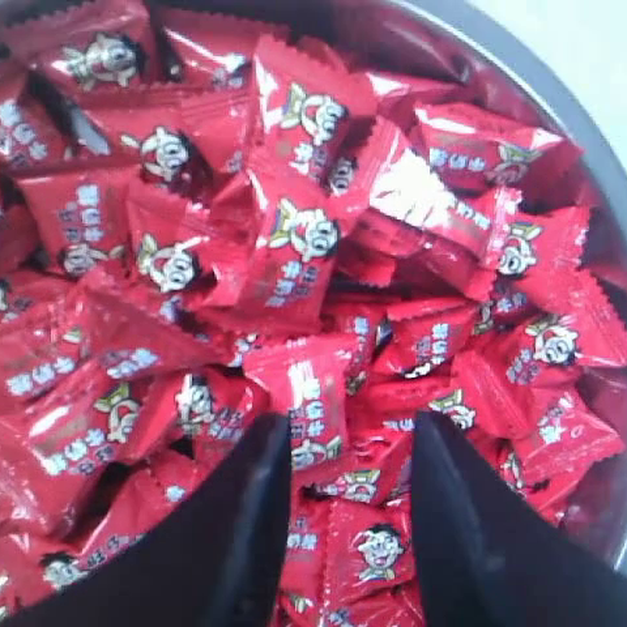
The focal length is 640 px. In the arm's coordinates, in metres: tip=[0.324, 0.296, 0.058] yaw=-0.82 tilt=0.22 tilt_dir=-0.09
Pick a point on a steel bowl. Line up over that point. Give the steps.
Steel bowl: at (430, 38)
Going straight down, the gripper lands at: (326, 383)
Offset right in the image: about 0.025 m
Offset up in the image: about 0.082 m
Image right, in the arm's axes = (cos(yaw), sin(yaw)) = (cos(-0.82), sin(-0.82)) = (0.682, -0.731)
Image up, in the arm's axes = (-sin(yaw), cos(yaw)) = (0.731, 0.682)
Move = offset right * image right + offset up * image up = 0.025 * (0.682, -0.731) + 0.082 * (0.731, 0.682) = (0.077, 0.038) m
New position = tip + move = (0.324, 0.296) + (0.077, 0.038) = (0.401, 0.334) m
Distance to move = sqrt(0.077^2 + 0.038^2) = 0.086 m
Lined up before moving (within 0.02 m)? 0.086 >= 0.02, so no
